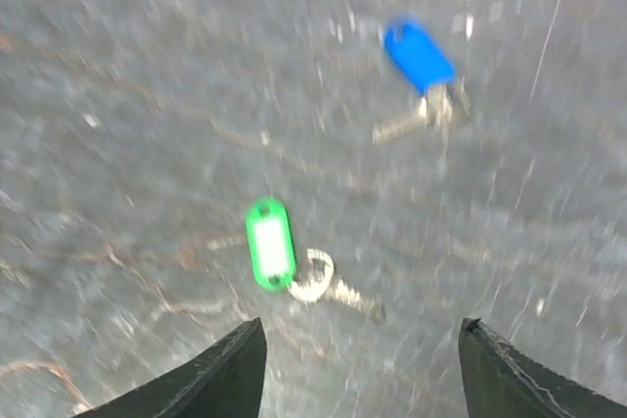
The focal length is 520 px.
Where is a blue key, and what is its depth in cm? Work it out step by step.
Pixel: (420, 60)
Edges: (400, 69), (433, 42)
Size in pixels = √((433 − 400)² + (69 − 42)²) = 43 px
True size ≈ 2.3 cm
Depth = focal length × true size / size in pixels = 520 × 2.3 / 43 = 27.8 cm
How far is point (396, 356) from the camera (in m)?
0.249
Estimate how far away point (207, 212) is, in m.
0.275
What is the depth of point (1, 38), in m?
0.315
